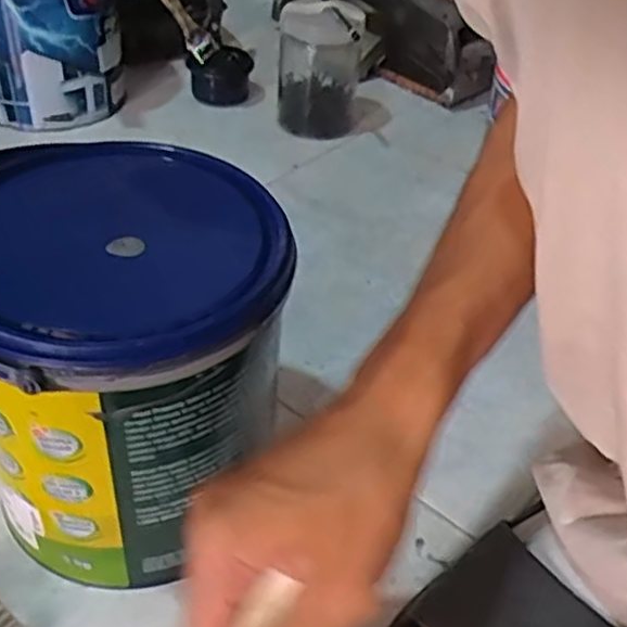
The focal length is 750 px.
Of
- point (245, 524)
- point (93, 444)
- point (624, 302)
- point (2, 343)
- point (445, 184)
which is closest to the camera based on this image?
point (624, 302)

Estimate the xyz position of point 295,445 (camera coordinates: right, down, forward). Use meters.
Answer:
(-0.007, 0.052, 0.292)

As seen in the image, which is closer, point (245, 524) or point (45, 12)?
point (245, 524)

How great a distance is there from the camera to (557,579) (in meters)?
0.400

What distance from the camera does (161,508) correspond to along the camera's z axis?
1.282ft

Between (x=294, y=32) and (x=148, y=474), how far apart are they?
0.567m

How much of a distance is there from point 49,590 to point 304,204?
1.479ft

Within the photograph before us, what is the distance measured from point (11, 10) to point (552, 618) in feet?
2.306

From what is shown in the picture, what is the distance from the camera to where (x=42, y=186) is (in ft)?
1.320

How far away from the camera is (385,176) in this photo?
0.812 meters

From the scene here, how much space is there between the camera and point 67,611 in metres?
0.424

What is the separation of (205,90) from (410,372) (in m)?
0.677

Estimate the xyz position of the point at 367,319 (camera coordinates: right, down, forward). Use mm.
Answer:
(45, 5, 631)

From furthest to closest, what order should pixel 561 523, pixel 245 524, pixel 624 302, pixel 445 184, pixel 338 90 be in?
pixel 338 90 > pixel 445 184 > pixel 561 523 > pixel 245 524 > pixel 624 302

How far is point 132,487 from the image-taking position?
14.73 inches

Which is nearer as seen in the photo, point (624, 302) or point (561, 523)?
point (624, 302)

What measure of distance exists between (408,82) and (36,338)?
2.497ft

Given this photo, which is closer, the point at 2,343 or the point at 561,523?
the point at 2,343

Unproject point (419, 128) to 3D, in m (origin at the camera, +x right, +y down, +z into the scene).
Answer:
(0.125, -0.220, 0.895)

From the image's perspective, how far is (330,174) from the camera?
0.807 m

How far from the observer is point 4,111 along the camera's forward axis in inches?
31.04

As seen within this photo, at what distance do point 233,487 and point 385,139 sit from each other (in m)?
0.657

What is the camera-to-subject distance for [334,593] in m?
0.265
